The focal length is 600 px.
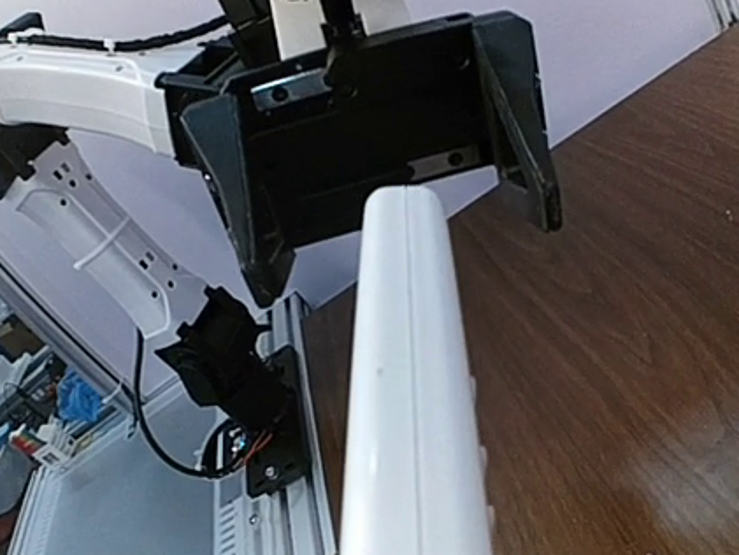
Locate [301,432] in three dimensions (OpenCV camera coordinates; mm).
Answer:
(-65, 146, 546)

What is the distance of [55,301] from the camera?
72.0 cm

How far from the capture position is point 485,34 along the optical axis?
0.591ft

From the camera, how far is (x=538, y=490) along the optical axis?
366mm

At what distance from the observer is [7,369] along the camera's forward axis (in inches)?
48.88

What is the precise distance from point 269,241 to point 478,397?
0.314 metres

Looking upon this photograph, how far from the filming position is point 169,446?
682 millimetres

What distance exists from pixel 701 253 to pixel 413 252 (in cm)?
41.3

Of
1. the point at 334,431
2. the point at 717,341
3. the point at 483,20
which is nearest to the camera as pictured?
the point at 483,20

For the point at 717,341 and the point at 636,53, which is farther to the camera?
the point at 636,53

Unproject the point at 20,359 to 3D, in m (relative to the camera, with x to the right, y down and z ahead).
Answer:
(-0.861, 0.203, 1.289)

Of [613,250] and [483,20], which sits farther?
[613,250]

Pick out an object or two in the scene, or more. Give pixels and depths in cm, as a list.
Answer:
- remote control (408,445): 6.5 cm

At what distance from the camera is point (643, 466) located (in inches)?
12.98

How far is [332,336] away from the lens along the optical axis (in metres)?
0.658

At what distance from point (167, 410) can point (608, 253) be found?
0.579 metres

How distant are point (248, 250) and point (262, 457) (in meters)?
0.438

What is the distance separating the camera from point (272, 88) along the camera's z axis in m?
0.206
